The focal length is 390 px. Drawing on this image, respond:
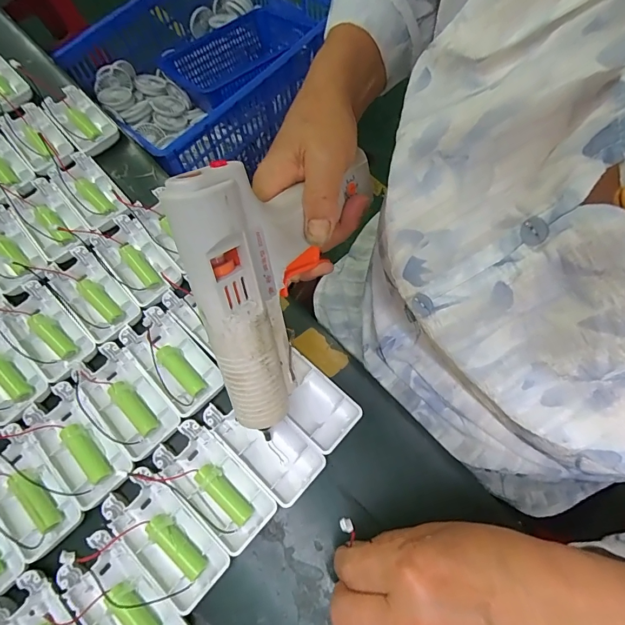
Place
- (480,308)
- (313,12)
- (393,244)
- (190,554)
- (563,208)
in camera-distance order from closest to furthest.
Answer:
(563,208) → (480,308) → (393,244) → (190,554) → (313,12)

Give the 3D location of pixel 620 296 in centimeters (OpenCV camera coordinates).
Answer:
(12.9, -0.7, 16.3)

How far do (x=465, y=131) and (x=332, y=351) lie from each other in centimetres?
19.4

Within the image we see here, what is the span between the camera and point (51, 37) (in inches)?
48.94

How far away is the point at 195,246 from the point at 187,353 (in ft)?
0.499

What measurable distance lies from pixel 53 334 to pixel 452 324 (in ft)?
1.022

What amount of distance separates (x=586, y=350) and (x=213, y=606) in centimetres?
28.2

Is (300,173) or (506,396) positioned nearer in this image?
(506,396)

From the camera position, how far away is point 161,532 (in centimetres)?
27.0

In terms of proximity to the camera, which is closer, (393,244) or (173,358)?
(393,244)

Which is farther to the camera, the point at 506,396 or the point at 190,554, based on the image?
the point at 190,554

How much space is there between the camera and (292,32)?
43.62 inches

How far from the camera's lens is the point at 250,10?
1.144 m

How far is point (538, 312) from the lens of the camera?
201 mm

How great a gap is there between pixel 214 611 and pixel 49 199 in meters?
0.382

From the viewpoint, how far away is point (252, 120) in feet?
3.396

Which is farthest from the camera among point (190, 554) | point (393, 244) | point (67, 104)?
point (67, 104)

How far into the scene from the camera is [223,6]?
3.682 ft

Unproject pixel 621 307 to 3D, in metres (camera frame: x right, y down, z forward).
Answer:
(0.130, -0.002, 0.164)

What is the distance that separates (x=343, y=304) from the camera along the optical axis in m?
0.413

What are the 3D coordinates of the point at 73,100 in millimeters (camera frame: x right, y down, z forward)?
(-254, -225, 413)

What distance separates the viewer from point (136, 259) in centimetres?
34.8

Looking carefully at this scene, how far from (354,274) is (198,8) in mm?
1150
